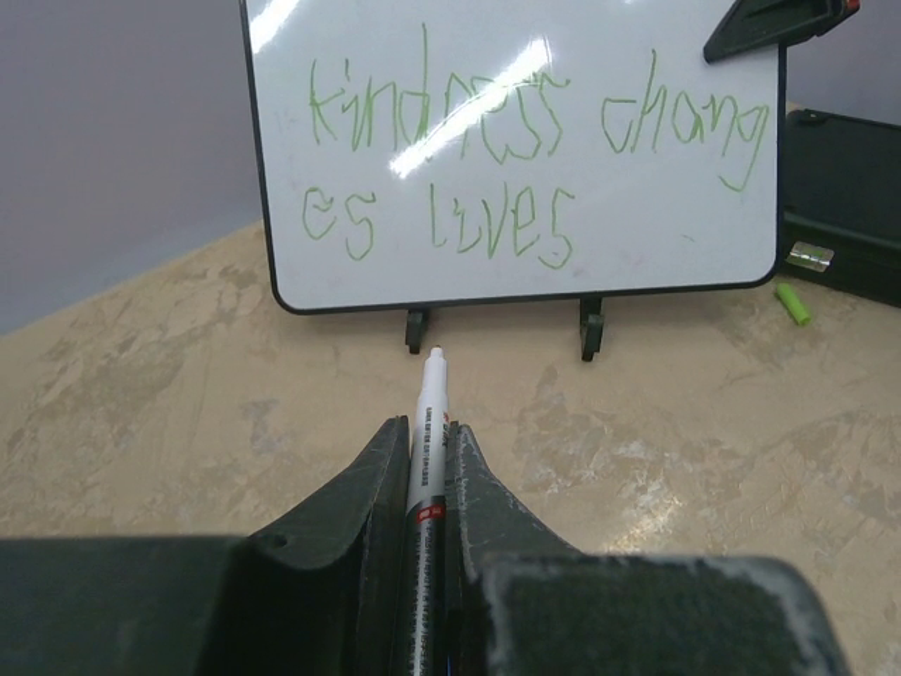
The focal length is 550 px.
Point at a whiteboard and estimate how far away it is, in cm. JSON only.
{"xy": [465, 148], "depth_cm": 42.9}
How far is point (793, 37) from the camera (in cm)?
39.6
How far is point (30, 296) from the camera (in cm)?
55.9
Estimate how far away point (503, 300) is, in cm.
46.1
